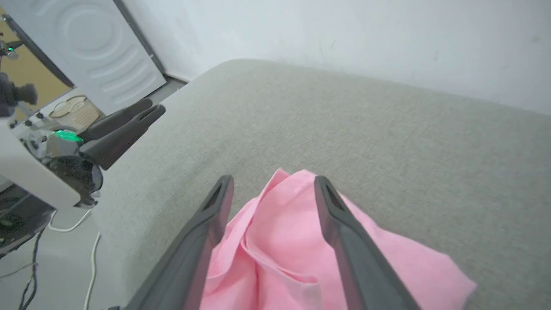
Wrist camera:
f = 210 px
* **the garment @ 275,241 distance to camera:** 0.201 m
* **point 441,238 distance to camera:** 0.173 m
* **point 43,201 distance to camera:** 0.172 m
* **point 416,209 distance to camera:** 0.193 m
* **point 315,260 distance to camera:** 0.186 m
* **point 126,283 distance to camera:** 0.225 m
